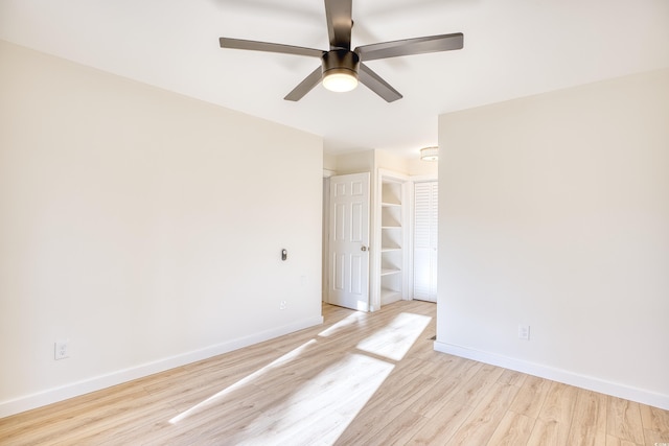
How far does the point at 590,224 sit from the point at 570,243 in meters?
0.21

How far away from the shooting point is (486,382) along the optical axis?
2.65m

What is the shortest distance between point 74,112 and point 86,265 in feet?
3.71

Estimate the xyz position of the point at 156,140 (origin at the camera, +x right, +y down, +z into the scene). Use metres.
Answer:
(-1.53, -0.71, 2.75)

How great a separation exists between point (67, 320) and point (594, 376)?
400 cm

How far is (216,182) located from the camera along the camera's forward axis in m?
3.16

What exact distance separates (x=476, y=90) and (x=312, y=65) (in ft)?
4.65

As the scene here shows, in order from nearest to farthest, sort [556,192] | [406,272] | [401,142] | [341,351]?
[556,192] < [341,351] < [401,142] < [406,272]

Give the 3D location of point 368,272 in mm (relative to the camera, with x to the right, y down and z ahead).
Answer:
(501, 725, 4738)

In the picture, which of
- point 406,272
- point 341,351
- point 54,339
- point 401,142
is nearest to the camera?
point 54,339

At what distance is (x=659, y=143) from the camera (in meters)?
2.32

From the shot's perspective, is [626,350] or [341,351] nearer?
[626,350]

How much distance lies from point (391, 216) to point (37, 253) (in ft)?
15.5

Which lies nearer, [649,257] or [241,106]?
[649,257]

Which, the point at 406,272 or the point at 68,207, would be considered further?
the point at 406,272

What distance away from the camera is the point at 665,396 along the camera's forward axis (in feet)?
7.43

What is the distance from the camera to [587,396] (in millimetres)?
2438

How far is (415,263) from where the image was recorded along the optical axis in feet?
18.2

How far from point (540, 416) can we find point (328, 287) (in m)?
3.42

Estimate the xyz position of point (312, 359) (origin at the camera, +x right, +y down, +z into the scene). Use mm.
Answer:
(-213, 1297, 3043)

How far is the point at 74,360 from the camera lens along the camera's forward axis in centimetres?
234

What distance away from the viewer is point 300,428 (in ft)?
6.61

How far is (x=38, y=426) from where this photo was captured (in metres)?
2.01
